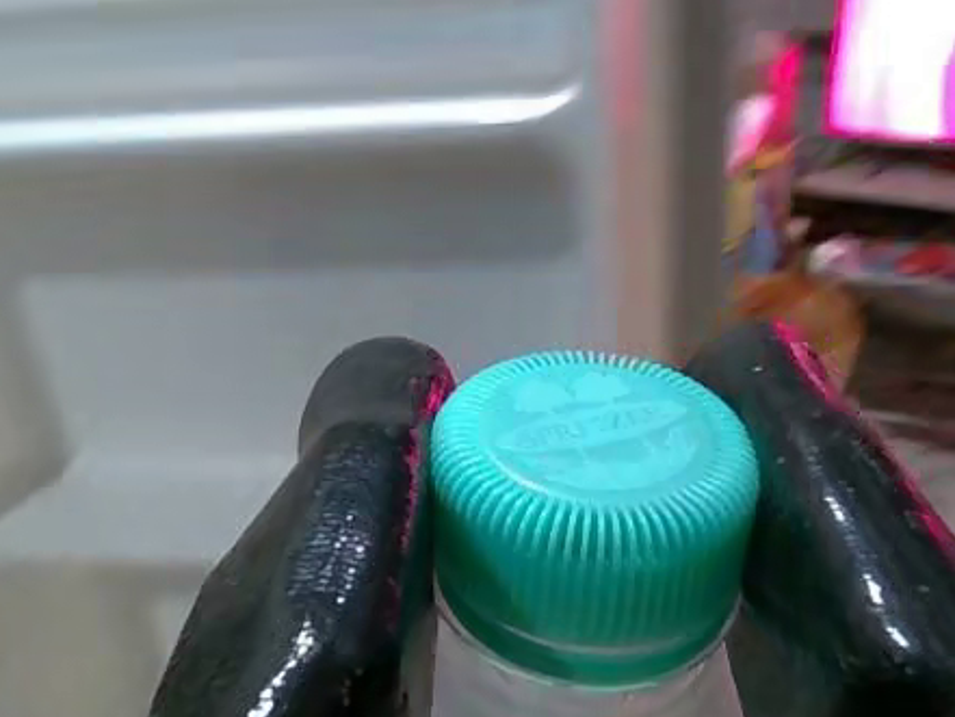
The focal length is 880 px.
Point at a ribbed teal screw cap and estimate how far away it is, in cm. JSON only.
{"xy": [592, 473], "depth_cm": 7.3}
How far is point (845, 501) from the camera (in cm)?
6.7
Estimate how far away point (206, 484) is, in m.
0.461
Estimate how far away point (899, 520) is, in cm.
6.5
